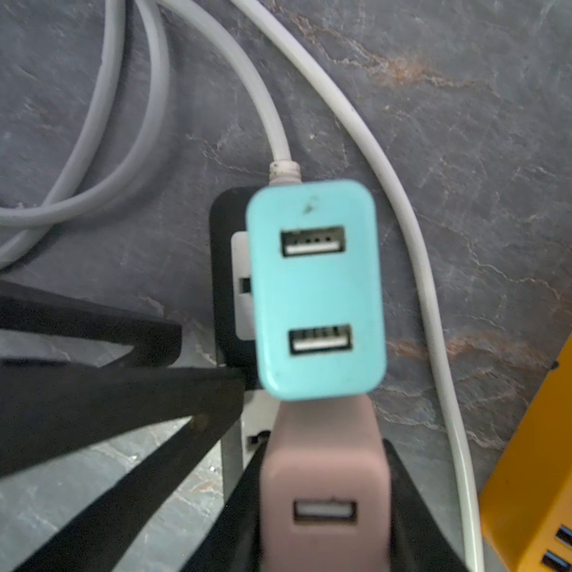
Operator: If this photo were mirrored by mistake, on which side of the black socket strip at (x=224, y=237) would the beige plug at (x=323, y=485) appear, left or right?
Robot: left
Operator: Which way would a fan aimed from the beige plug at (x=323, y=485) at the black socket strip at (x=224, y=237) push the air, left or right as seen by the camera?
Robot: left
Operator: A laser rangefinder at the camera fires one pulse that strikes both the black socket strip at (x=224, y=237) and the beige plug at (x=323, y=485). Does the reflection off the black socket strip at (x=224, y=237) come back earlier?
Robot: no
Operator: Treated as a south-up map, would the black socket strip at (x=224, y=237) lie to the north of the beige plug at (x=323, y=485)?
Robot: no
